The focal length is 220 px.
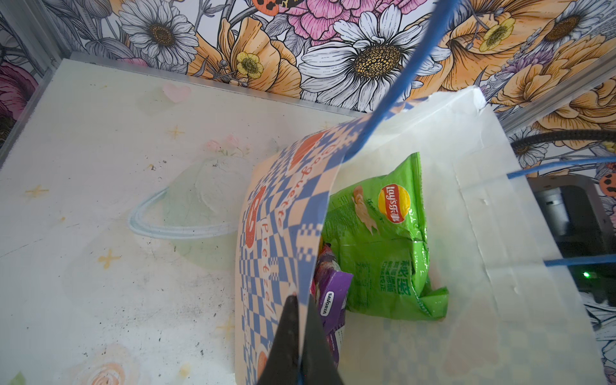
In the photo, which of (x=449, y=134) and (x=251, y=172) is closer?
(x=449, y=134)

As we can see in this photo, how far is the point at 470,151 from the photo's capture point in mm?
251

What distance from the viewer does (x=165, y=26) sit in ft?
1.33

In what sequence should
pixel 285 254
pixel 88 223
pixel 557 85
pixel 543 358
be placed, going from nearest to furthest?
1. pixel 285 254
2. pixel 543 358
3. pixel 88 223
4. pixel 557 85

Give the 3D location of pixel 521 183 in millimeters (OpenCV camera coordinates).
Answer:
(218, -1, 212)

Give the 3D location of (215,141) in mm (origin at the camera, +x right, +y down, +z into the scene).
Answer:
(-166, -80, 421)

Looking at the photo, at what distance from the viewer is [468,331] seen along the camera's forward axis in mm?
208

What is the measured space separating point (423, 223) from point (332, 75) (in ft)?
1.35

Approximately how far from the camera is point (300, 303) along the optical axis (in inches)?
3.36

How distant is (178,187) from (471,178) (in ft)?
1.36

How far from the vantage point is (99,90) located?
392 mm

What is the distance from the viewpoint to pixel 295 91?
1.808ft

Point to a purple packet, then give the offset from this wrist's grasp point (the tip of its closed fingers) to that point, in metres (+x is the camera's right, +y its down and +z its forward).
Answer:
(333, 300), offset (0.035, 0.060, 0.129)

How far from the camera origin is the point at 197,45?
43.8cm

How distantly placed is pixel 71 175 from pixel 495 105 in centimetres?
101.7

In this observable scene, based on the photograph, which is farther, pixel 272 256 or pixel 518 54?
pixel 518 54

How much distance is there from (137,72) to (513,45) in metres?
0.82

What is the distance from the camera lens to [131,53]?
1.454 ft
